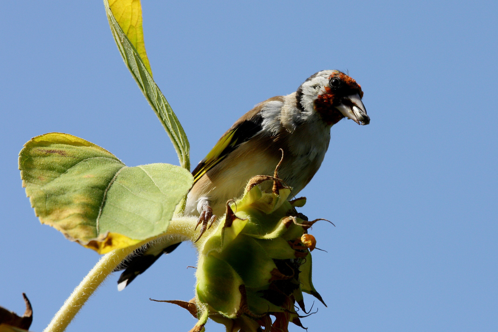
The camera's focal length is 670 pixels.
> Need depth of the bird from the camera. Use cm.
The depth is 24.8 centimeters.
> Would you say pixel (196, 234) or pixel (270, 142) is farther from the camera?
Pixel (270, 142) is further away.
> Q: distance between the bird at pixel (265, 151) and pixel (270, 142) in cm?
0.7 centimeters or so.
> Looking at this photo, what's the depth of pixel (248, 136) in cm?
The depth is 25.7 centimeters.
> What is the distance between the camera and pixel (162, 111) in cm?
Somewhere near 16.4 centimeters.
